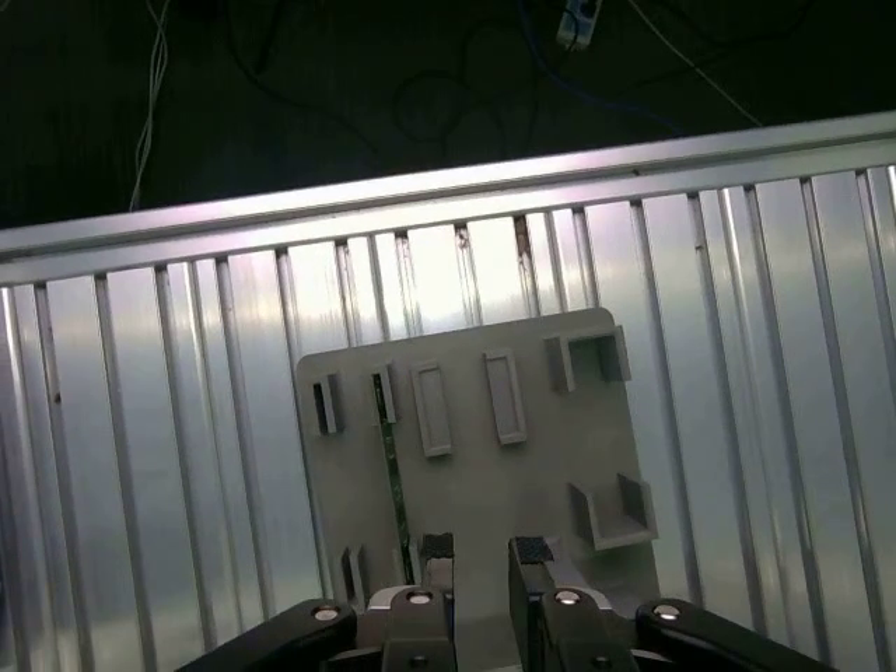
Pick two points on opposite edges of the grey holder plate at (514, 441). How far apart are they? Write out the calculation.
True span ≈ 20.6 cm
Edges: (318, 525), (637, 471)
Apparent span = √((637 − 318)² + (525 − 471)²) = 324 px
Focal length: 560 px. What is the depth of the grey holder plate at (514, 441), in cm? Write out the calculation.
Distance = focal length × true span / apparent span = 560 × 20.6 / 324 = 35.6 cm
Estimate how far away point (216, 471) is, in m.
0.36
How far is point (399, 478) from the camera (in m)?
0.35
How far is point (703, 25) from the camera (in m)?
1.20
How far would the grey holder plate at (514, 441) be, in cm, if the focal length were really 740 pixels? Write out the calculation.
Distance = focal length × true span / apparent span = 740 × 20.6 / 324 = 47.0 cm
